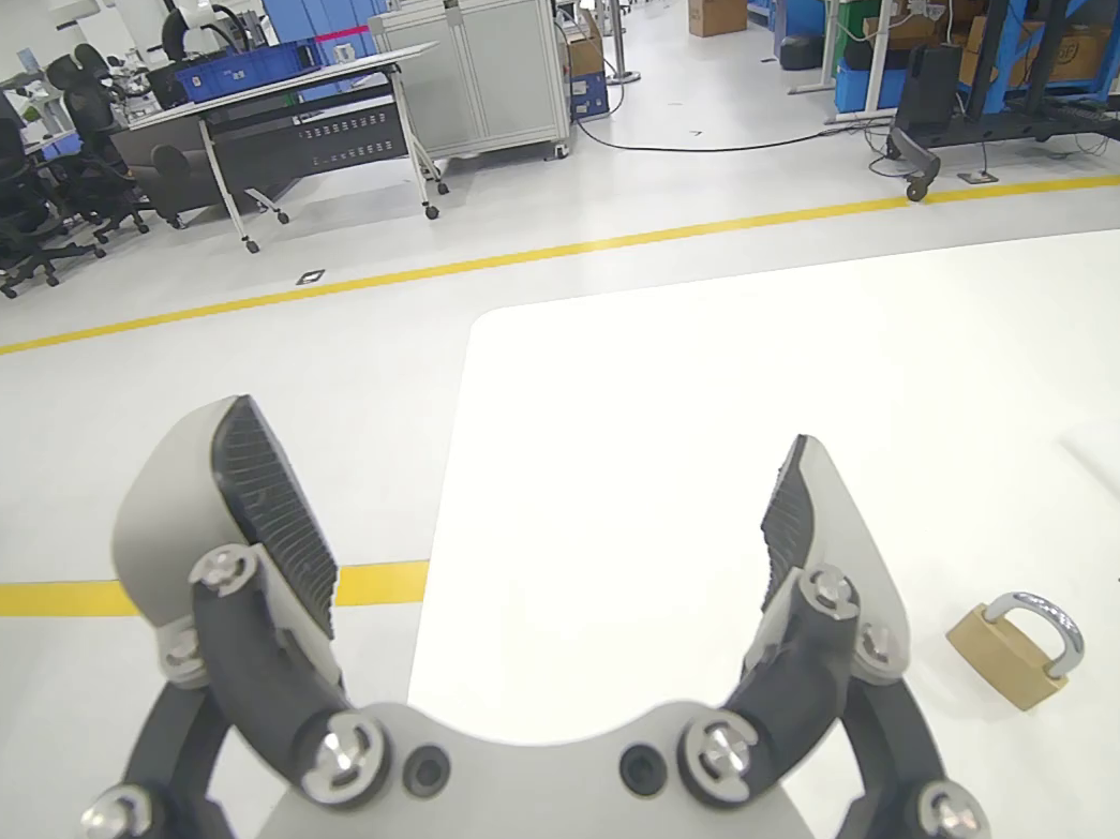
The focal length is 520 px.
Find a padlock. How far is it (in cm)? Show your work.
Pixel: (1015, 653)
Endpoints: (983, 604), (1063, 685)
Span in pixels = √((1063 − 983)² + (685 − 604)²) = 114 px
Actual span ≈ 4.5 cm
Depth = focal length × actual span / span in pixels = 520 × 4.5 / 114 = 20.5 cm
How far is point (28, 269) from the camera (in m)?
3.23
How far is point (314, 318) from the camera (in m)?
2.11
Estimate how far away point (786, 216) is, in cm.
207.7
